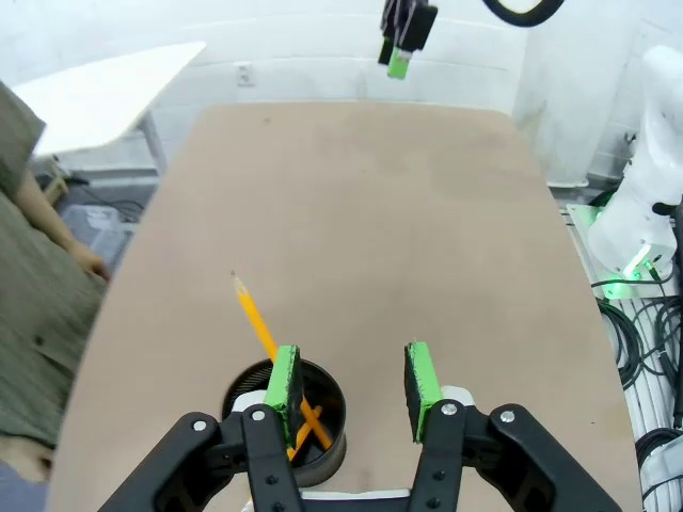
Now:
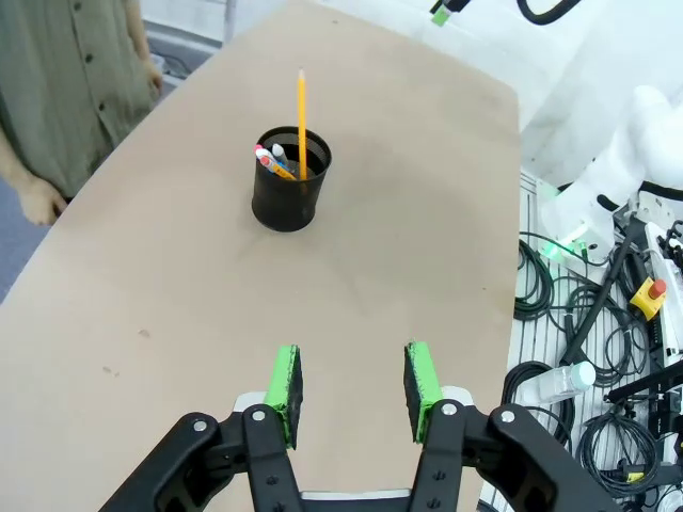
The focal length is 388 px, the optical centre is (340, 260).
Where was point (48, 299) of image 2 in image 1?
out of view
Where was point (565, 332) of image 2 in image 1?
[665, 374]
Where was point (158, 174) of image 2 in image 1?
[124, 447]
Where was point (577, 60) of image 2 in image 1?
[532, 40]
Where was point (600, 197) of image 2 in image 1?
[656, 207]
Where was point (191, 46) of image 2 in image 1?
[140, 182]
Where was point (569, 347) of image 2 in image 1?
[677, 390]
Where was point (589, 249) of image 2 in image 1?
[655, 263]
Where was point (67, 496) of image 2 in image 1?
out of view
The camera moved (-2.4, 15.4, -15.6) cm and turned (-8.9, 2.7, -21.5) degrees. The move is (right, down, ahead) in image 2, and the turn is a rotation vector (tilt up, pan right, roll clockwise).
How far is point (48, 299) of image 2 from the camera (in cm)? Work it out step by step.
Same point in image 1: out of view, so can't triangulate
Depth ≈ 34.9 cm
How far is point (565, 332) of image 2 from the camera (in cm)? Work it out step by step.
Same point in image 1: (665, 374)
Lens distortion: too large to triangulate
Depth ≈ 67.4 cm
